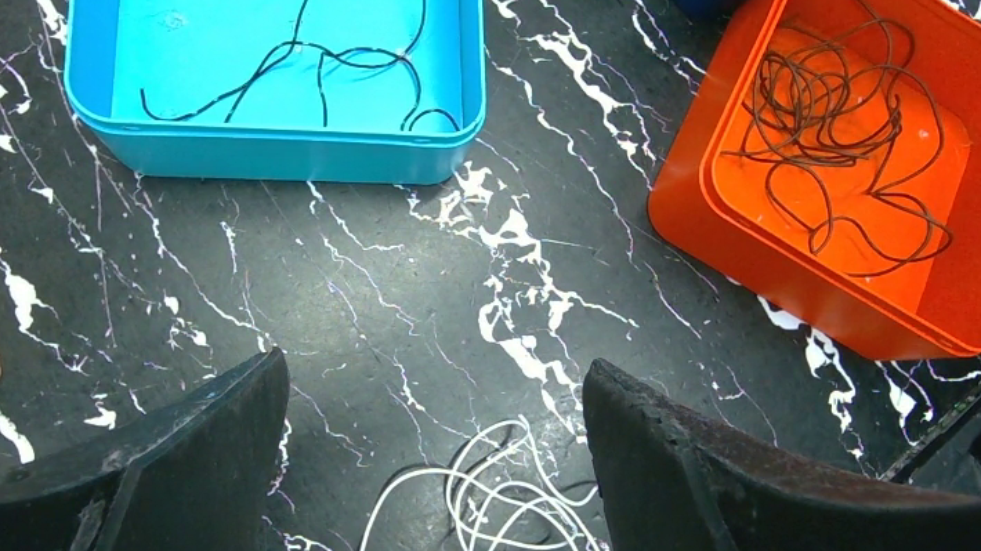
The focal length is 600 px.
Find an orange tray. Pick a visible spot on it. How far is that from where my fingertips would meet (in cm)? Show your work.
Where the fingertips would meet: at (430, 368), depth ≈ 14.9 cm
Orange tray: at (712, 221), depth ≈ 30.4 cm
Ahead = object depth − fingertip depth = 30.4 − 14.9 = 15.5 cm
Right of the fingertips ≈ 14.1 cm
Down from the fingertips ≈ -5.6 cm
Distance = √(ahead² + right² + down²) = √(15.5² + 14.1² + (-5.6)²) = 21.7 cm
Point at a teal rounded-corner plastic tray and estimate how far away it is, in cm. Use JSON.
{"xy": [180, 22], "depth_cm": 31.6}
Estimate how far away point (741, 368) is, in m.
0.34
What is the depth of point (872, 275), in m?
0.35
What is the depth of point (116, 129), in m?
0.25
